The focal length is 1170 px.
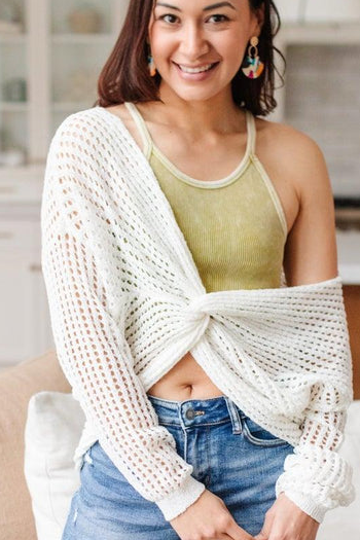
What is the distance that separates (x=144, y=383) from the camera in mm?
1459

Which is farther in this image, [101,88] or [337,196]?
[337,196]

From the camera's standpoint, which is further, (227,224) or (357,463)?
(357,463)

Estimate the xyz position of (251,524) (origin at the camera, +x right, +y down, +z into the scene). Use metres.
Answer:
(0.09, 0.33, 1.49)

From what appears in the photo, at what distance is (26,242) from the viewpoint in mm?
5789

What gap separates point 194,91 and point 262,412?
16.2 inches

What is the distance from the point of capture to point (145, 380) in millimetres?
1456

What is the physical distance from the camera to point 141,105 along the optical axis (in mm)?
1566

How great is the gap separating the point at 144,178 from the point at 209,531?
1.45ft

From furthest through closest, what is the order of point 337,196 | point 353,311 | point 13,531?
point 337,196 → point 353,311 → point 13,531

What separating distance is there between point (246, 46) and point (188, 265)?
0.30 m

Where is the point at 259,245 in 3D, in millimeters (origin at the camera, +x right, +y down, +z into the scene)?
(101, -31, 1504)

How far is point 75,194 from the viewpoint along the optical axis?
1437 millimetres

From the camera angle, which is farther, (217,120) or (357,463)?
(357,463)

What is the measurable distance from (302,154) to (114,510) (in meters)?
0.53

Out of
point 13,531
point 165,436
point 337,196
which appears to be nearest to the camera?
point 165,436

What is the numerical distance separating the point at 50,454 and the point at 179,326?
0.56 meters

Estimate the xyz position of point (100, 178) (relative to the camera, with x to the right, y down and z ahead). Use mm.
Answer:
(-98, -111, 1455)

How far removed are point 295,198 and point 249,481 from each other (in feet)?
1.23

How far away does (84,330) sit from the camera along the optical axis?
142 cm

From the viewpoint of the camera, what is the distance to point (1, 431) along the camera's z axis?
2.02 meters

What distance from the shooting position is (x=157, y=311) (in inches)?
57.0

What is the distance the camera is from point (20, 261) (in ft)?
19.0
